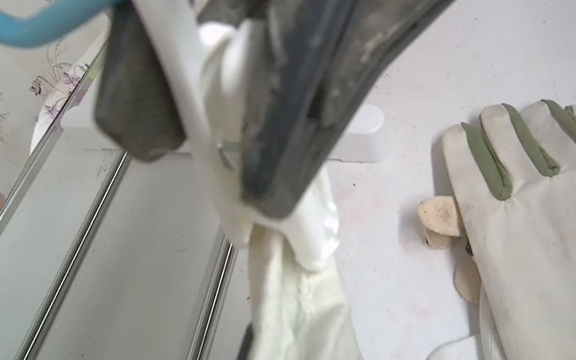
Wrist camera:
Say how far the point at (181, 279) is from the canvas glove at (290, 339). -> About 33.8 centimeters.
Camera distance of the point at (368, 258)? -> Roughly 36.1 centimeters.
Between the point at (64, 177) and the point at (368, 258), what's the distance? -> Estimated: 38.1 centimeters.
